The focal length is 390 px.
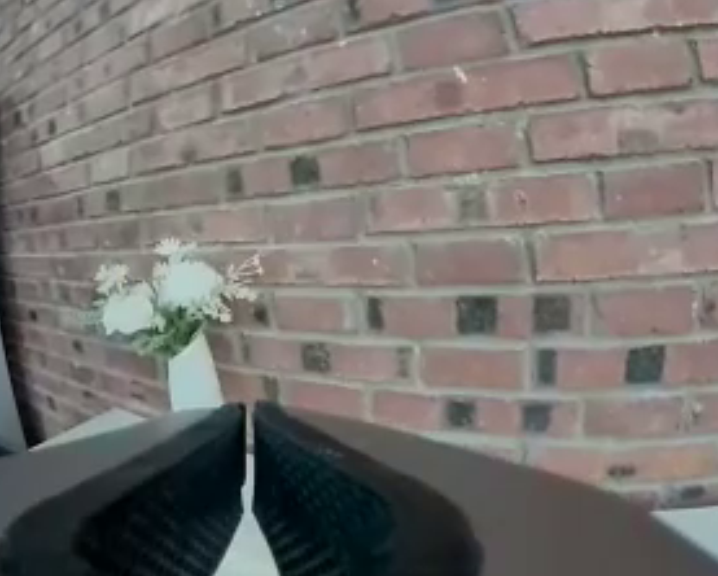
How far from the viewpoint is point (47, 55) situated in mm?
526

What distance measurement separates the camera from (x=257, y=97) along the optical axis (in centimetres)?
43.4

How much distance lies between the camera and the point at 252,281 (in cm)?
50.2

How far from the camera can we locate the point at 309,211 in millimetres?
456

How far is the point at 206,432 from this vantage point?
9.0 cm

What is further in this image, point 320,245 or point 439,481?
point 320,245

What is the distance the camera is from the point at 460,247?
16.51 inches

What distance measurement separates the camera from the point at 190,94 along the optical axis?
0.459 meters

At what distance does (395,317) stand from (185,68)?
1.439 ft

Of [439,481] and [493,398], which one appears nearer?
[439,481]

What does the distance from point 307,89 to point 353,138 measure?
83 mm

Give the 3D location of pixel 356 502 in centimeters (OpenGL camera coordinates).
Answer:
(0.1, -4.1, -7.5)

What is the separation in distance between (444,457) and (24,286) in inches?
39.13

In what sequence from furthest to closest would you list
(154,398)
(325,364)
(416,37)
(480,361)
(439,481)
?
(154,398) > (325,364) > (480,361) > (416,37) > (439,481)

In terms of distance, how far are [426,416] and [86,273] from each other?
61.6 cm

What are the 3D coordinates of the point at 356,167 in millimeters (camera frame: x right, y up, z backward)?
(0, 133, -427)

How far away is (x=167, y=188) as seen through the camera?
1.673 ft

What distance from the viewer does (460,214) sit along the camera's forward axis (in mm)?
410

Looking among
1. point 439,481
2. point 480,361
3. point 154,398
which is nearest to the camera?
point 439,481

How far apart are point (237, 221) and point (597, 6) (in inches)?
18.87

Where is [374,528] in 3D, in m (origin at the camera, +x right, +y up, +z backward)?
(0.004, -0.044, -0.070)

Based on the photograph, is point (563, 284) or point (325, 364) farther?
point (325, 364)

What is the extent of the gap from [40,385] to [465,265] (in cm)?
97.8
